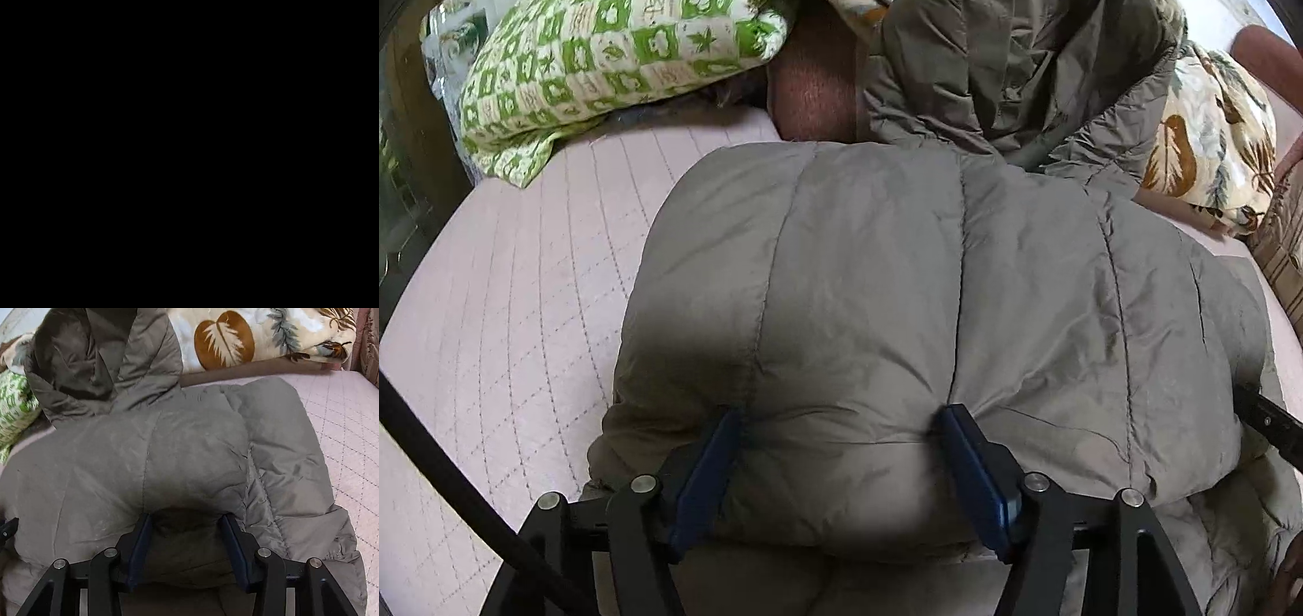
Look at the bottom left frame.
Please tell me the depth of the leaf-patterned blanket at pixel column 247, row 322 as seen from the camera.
~23.2 centimetres

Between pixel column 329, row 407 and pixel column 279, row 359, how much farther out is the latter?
~6.1 centimetres

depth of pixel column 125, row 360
~22.4 centimetres

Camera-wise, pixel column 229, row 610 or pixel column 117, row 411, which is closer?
pixel column 229, row 610

